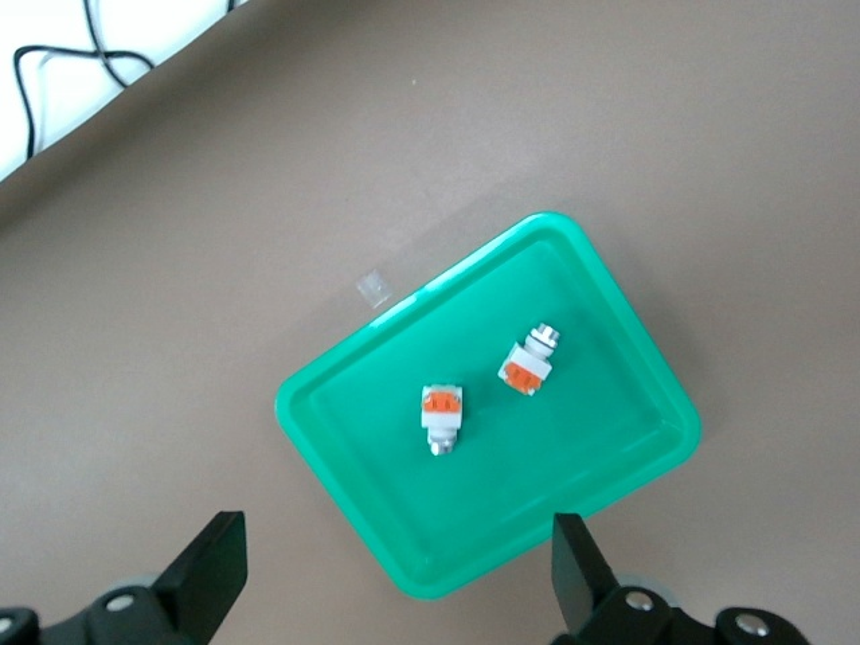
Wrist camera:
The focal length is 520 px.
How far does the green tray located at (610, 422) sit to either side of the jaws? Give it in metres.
About 0.177 m to the right, I think.

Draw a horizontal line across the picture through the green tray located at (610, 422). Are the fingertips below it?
Yes.

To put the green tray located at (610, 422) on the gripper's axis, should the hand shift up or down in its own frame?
It's down in the gripper's frame.

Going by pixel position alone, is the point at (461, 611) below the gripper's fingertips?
Yes.

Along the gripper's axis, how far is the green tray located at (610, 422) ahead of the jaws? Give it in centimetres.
About 32.6 cm, forward only.

